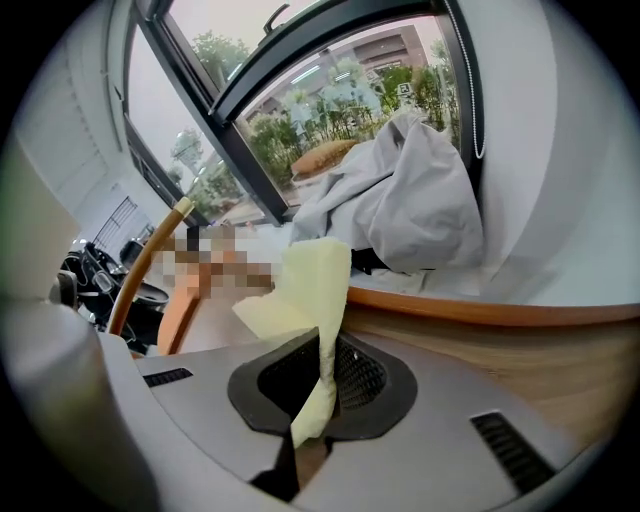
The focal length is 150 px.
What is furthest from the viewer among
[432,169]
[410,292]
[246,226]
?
[246,226]

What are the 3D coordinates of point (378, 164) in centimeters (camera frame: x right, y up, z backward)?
(13.2, 23.2, -33.9)

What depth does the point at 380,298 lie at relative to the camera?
94 mm

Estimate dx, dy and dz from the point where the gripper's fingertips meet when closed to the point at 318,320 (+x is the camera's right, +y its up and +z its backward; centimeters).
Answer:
(0.1, 0.8, 0.6)

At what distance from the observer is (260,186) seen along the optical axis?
728mm

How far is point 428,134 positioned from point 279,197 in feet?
2.633

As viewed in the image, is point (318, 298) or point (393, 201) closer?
point (318, 298)

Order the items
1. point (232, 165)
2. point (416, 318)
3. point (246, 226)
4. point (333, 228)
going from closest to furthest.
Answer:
point (416, 318) < point (333, 228) < point (232, 165) < point (246, 226)

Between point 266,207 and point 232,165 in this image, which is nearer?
point 232,165

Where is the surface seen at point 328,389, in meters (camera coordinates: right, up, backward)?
(0.001, -0.100, -0.091)

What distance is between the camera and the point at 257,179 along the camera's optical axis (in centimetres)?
70.6

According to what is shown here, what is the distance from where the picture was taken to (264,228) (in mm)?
971

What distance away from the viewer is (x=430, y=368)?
6.7cm

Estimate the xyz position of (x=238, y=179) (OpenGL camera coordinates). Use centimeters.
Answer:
(-45.5, 39.4, -66.9)

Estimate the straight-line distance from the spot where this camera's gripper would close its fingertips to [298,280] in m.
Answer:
0.038

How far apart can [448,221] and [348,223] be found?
19.7cm

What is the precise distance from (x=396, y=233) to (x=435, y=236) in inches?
2.44

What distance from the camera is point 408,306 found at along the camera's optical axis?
82 mm

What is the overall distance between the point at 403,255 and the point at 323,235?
0.294 metres

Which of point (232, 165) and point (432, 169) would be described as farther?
point (232, 165)

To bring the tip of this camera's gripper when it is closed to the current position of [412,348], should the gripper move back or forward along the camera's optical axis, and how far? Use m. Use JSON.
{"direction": "back", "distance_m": 0.027}

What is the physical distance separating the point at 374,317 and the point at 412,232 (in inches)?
6.86

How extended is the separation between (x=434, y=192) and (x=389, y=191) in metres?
0.069

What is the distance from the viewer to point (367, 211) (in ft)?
0.985

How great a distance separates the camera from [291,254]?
126 mm

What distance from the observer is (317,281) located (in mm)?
102

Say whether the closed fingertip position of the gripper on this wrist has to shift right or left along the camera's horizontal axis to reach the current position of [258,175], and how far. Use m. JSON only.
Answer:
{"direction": "left", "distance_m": 0.352}
